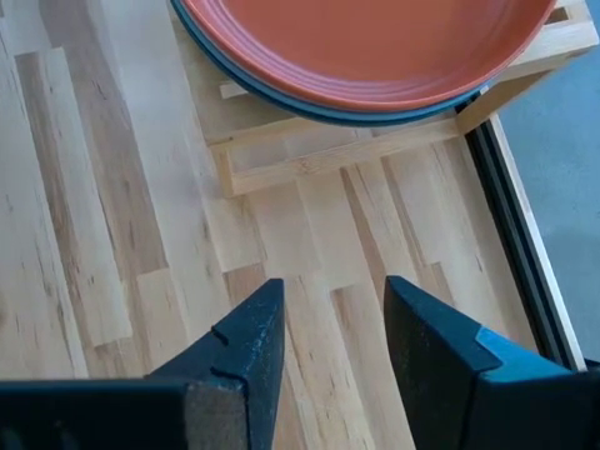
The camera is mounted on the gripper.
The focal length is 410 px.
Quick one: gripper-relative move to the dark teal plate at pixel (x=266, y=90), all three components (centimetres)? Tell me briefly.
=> 2.5 cm left, 4.9 cm up and 9.5 cm forward to get there.
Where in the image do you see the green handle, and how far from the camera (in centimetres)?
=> I don't see a green handle.
